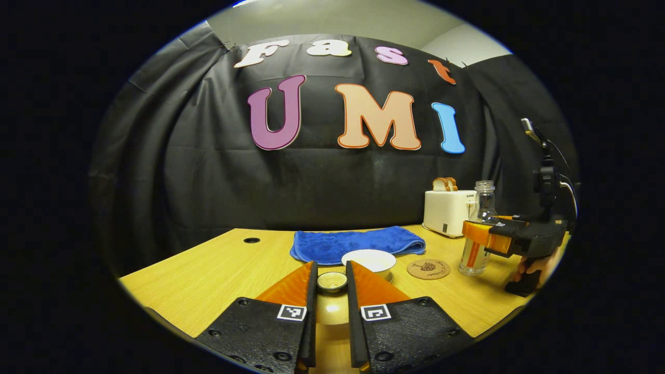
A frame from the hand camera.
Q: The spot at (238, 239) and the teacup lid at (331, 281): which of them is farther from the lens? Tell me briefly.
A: That's the spot at (238, 239).
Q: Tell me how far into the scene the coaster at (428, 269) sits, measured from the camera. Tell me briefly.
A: The coaster at (428, 269) sits about 9.8 in away.
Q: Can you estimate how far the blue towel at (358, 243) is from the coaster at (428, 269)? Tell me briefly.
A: I get 7.3 in.
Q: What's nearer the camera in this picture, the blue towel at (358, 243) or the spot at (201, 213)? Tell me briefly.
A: The blue towel at (358, 243) is closer to the camera.
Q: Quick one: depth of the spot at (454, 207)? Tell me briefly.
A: Maybe 15.1 in.
